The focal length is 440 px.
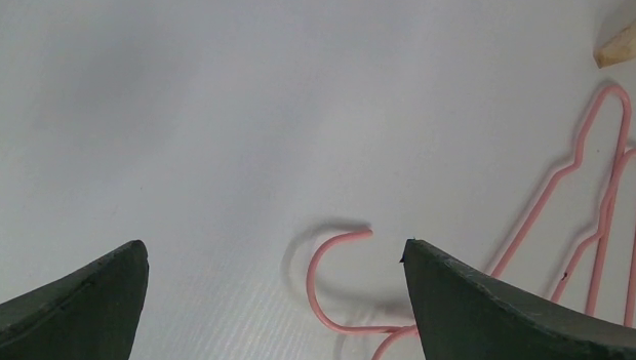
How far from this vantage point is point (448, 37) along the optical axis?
0.918 ft

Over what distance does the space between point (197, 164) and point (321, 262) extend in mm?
84

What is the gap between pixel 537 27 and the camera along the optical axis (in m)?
0.31

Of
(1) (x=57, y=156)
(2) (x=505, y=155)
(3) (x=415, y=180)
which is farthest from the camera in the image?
(2) (x=505, y=155)

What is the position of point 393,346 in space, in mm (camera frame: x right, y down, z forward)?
(43, 96, 256)

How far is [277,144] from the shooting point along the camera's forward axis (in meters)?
0.23

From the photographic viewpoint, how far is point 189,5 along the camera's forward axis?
21.5 cm

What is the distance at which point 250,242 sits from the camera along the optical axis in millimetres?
223

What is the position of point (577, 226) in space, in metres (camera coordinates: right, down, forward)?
(0.179, 0.032, 0.319)

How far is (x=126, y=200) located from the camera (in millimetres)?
199

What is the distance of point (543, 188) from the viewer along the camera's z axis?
0.31 metres

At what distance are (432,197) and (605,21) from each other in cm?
19.7

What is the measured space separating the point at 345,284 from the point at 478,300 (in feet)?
0.50

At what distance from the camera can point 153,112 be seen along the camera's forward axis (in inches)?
8.11

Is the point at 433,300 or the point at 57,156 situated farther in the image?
the point at 57,156

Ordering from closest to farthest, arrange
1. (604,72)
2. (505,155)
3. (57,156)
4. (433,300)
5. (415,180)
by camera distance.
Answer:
(433,300), (57,156), (415,180), (505,155), (604,72)

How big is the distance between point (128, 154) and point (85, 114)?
0.085 feet

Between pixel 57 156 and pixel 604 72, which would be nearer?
pixel 57 156

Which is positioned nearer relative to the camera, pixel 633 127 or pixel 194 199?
pixel 194 199

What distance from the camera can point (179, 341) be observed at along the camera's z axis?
20.6cm

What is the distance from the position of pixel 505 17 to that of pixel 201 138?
0.21m

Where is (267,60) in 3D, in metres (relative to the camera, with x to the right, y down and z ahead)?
(-0.027, -0.062, 0.231)

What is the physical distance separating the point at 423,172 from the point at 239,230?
0.12 m
